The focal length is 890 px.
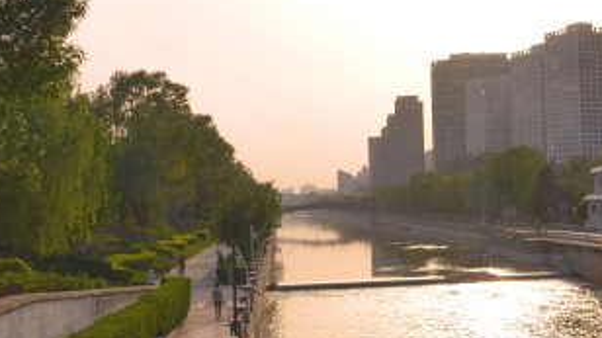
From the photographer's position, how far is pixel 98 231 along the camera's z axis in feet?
245

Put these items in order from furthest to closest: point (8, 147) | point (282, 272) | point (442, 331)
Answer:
point (282, 272) → point (442, 331) → point (8, 147)

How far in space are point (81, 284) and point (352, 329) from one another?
54.1ft

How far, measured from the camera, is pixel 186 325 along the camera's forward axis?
38.3 meters

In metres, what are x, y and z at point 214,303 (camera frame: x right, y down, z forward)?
(-4.19, 6.65, 44.57)

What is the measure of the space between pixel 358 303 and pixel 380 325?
8.44m

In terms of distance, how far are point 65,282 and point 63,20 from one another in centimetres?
804

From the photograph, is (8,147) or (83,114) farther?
(83,114)

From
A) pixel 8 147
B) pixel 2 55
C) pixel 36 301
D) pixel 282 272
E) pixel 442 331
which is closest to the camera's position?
pixel 36 301

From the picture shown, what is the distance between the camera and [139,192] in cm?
8051

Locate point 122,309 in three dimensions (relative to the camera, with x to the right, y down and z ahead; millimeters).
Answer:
(-5722, 4582, 29800)

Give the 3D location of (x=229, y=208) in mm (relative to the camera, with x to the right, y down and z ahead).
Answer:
(-4589, 2600, 59800)

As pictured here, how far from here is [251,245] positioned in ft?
190

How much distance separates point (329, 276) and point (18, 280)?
164 feet

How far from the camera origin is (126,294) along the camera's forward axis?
34.5 metres

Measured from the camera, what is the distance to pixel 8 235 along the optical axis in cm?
4349

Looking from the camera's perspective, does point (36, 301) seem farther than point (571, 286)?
No

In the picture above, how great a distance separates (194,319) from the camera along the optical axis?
40.2m

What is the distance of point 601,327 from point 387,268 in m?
37.5

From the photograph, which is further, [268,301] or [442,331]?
[268,301]

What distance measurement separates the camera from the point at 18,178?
38.7 meters

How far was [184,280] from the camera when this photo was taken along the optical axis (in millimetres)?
41688

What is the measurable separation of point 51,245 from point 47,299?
70.2 feet
